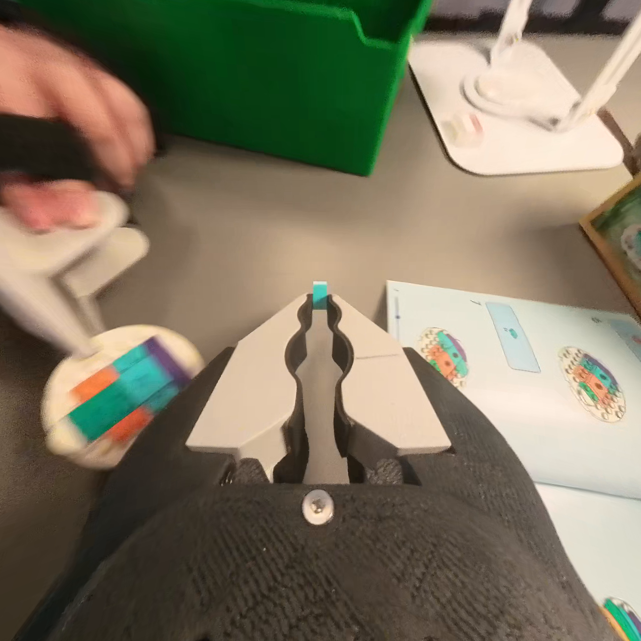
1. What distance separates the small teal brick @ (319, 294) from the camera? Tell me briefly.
Seen from the camera, the small teal brick @ (319, 294) lies at a depth of 144 mm.
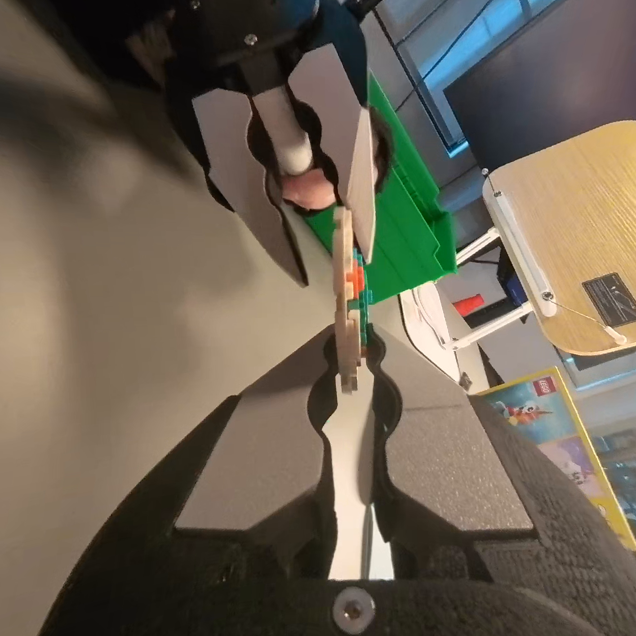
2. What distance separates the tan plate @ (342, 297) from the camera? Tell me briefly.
Seen from the camera, the tan plate @ (342, 297) lies at a depth of 99 mm.
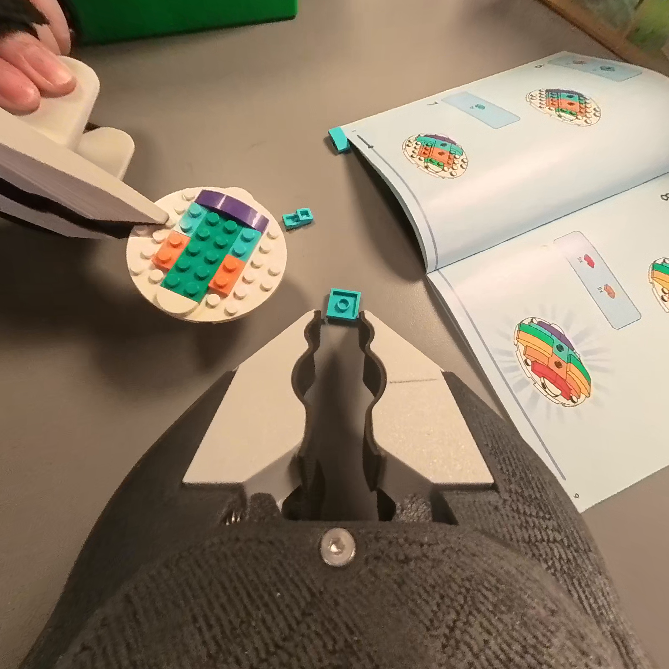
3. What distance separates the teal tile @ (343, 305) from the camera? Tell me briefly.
Seen from the camera, the teal tile @ (343, 305) lies at a depth of 155 mm.
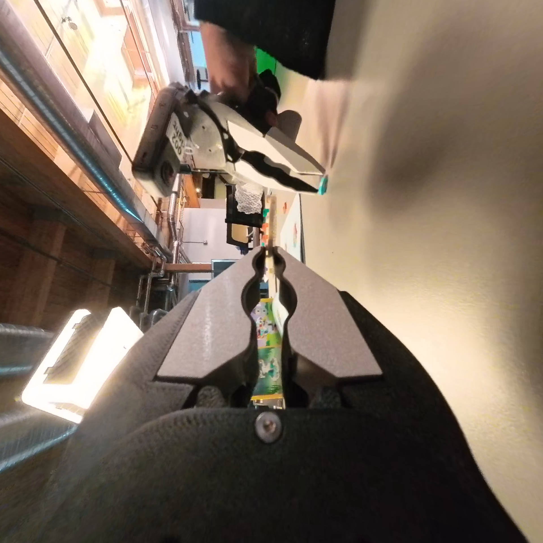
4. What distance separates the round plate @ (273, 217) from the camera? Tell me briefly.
Seen from the camera, the round plate @ (273, 217) lies at a depth of 144 mm.
